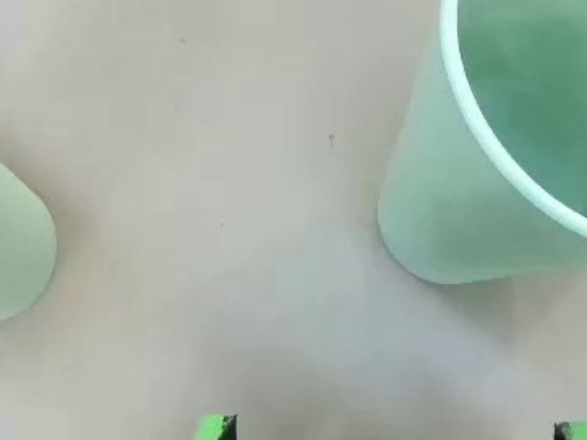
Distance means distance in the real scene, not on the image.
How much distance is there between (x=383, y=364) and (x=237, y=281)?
0.236 feet

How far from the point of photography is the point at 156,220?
26.5 centimetres

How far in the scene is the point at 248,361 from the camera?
24.8 cm

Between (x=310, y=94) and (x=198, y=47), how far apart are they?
62mm

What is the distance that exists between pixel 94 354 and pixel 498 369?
179 mm

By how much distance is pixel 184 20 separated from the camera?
285 mm

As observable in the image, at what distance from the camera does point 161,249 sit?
26.2cm

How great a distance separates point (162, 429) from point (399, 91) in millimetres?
185

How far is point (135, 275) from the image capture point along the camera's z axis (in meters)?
0.261

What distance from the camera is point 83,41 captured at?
0.951 ft

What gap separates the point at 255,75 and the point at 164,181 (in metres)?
0.065

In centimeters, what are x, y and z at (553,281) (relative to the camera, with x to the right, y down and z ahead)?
(11.2, 2.6, 23.8)

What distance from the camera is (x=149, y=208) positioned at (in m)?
0.267

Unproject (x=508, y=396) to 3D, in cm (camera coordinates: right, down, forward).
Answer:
(9.0, 7.5, 23.1)

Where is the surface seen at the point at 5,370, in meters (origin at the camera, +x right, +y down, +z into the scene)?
(-0.142, 0.071, 0.260)

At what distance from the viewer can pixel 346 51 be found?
270 millimetres

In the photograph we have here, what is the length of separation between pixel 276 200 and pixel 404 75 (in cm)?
8.3

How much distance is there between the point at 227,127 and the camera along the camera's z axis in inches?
10.63
